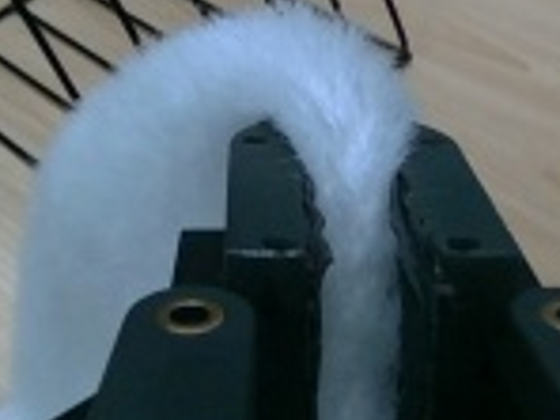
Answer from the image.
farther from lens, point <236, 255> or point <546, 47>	Point <546, 47>
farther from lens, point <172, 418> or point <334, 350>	Point <334, 350>
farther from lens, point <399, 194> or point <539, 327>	Point <399, 194>
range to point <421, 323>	8 cm
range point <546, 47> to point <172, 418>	37 cm
